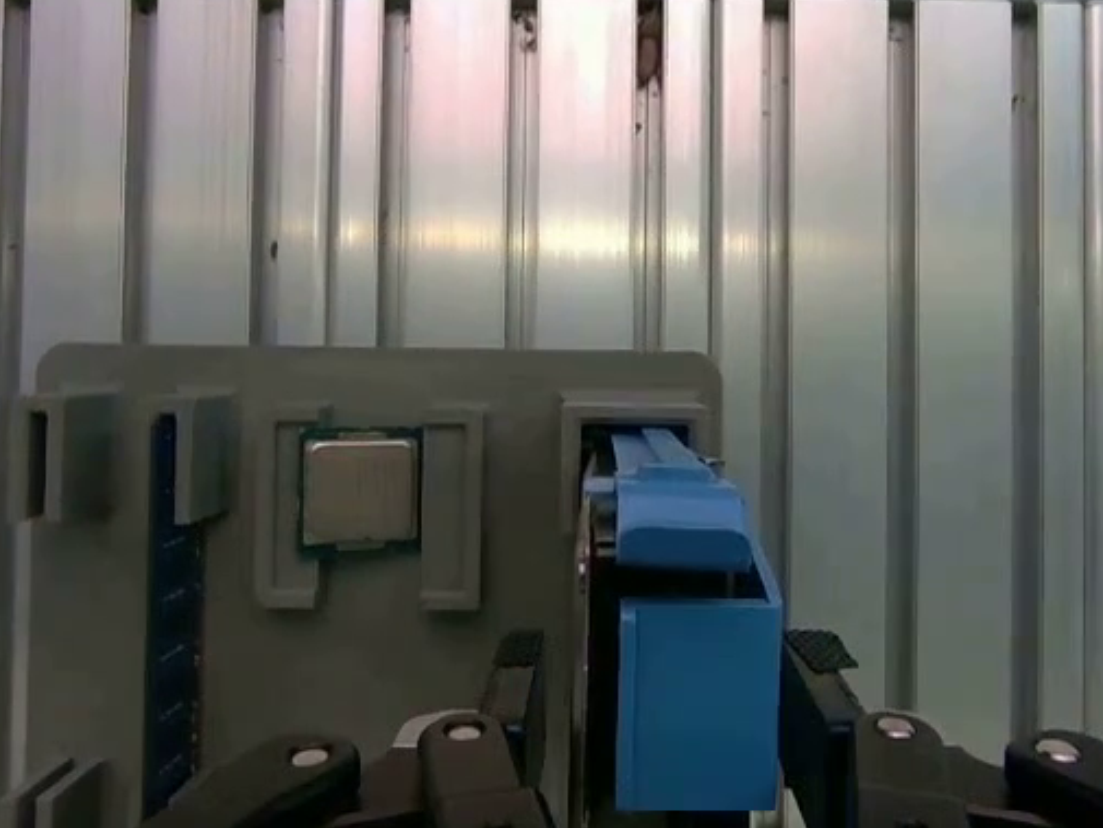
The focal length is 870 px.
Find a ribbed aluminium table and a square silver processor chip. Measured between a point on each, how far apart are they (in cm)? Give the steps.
Ribbed aluminium table: pixel (964, 346), depth ≈ 27.2 cm
Square silver processor chip: pixel (363, 492), depth ≈ 25.0 cm
Difference in the image plane ≈ 18.7 cm
Depth difference = 27.2 − 25.0 = 2.2 cm
Distance = √(difference in the image plane² + depth difference²) = √(18.7² + 2.2²) = 18.8 cm
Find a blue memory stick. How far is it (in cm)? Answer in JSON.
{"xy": [173, 628], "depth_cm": 24.2}
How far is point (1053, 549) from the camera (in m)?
0.270
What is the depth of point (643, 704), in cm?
10.8
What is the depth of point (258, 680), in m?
0.256
